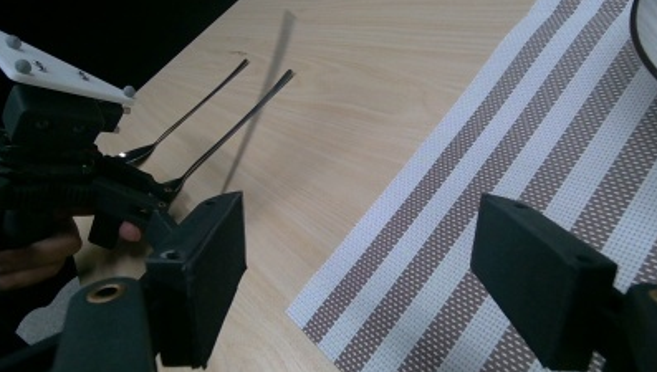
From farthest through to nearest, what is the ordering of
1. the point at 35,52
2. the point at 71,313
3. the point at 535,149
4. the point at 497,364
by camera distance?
1. the point at 35,52
2. the point at 535,149
3. the point at 497,364
4. the point at 71,313

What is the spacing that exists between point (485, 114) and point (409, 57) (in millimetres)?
88

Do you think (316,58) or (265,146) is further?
(316,58)

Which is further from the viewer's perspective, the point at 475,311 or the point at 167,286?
the point at 475,311

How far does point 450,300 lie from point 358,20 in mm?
273

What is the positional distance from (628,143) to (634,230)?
41 millimetres

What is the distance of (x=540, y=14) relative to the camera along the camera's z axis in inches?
8.61

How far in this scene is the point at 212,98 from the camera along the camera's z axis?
0.38m

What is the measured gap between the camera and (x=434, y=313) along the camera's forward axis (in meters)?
0.14

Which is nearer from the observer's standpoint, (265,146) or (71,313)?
(71,313)

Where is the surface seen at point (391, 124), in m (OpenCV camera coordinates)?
(0.038, -0.037, 0.220)

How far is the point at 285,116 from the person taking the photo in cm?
28.5

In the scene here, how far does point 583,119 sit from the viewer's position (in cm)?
16.2

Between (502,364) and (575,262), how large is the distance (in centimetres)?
7.4

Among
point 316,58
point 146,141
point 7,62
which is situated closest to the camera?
point 7,62

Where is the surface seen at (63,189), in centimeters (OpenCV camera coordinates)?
(-16.3, 0.2, 21.8)

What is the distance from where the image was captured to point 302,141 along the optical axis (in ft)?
0.83

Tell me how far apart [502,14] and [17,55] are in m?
0.29

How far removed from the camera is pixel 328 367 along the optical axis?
0.15 meters

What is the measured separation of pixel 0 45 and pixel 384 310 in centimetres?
24.9

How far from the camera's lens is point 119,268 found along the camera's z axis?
26.1 cm

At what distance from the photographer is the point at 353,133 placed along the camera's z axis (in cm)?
23.2

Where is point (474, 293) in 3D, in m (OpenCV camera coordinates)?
(0.056, 0.041, 0.138)
